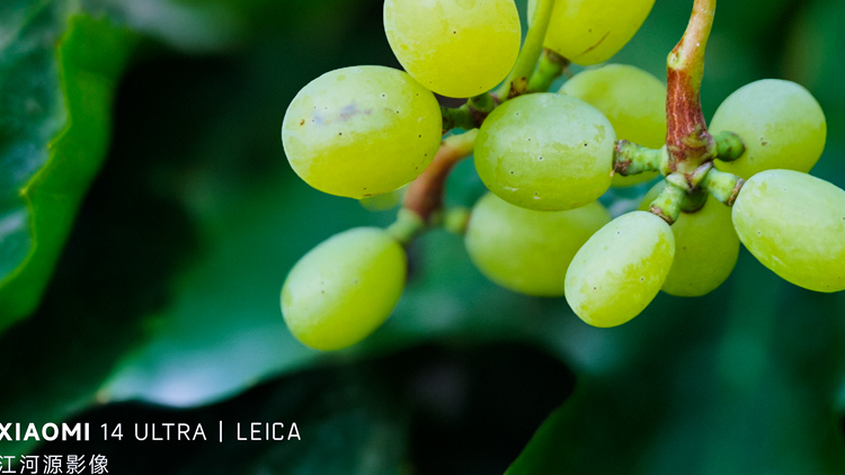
Could you estimate how far the point at (817, 216) is from the camera?
A) 5.2 cm
B) 1.3 cm
C) 2.6 cm
D) 10.2 cm
Answer:
D
Find the depth of the grape stem at pixel (436, 178).
A) 22.6 cm
B) 4.6 cm
C) 7.8 cm
D) 13.3 cm
Answer:
D
Tell me which of the point at (112, 196) and the grape bunch tip at pixel (557, 148) is more distant from the lens.
A) the grape bunch tip at pixel (557, 148)
B) the point at (112, 196)
Answer:
B
How far away from the viewer does the point at (713, 350) sit?
A) 49.8 cm
B) 17.2 cm
C) 29.3 cm
D) 84.7 cm
Answer:
B
Estimate, in the real 3D scene, the distance from the grape bunch tip at pixel (557, 148) to the grape stem at pixel (436, 178).
A) 5.4 cm
B) 3.0 cm
Answer:
B
